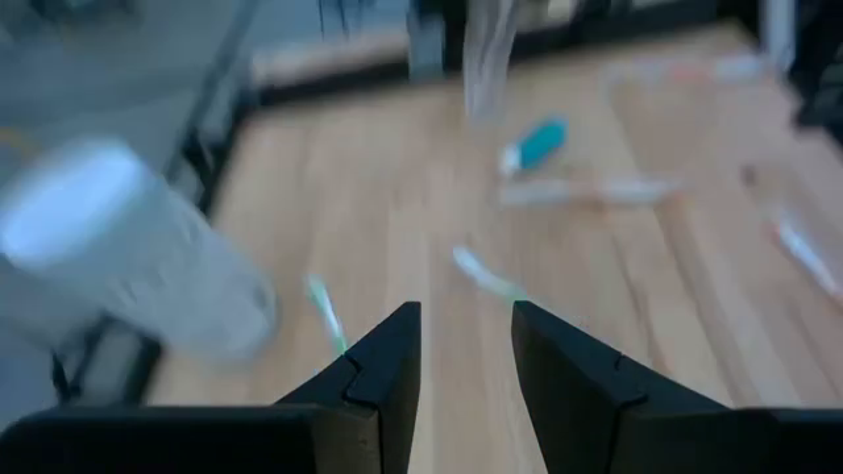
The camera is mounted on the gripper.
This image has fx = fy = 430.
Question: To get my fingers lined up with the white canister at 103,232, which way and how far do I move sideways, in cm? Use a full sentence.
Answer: The left-right offset of the white canister at 103,232 with respect to the end effector is 22.3 cm to the left.

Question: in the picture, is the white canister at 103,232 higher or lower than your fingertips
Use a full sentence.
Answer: In the picture, the white canister at 103,232 appears higher than the fingertips.

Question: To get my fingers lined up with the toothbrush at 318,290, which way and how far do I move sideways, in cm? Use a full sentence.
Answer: The left-right offset of the toothbrush at 318,290 with respect to the end effector is 12.4 cm to the left.

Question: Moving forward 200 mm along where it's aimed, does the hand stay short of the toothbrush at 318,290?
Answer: Yes

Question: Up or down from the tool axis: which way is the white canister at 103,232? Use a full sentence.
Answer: In the gripper's frame, pointing straight at the white canister at 103,232 requires the gripper to move down.

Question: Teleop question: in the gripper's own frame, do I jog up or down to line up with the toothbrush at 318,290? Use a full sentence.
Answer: In gripper coordinates, pointing straight at the toothbrush at 318,290 requires the gripper to move down.

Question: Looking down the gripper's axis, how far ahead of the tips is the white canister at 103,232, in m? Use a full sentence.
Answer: Moving straight along its axis, the tool tip reaches the level of the white canister at 103,232 after 0.167 m.

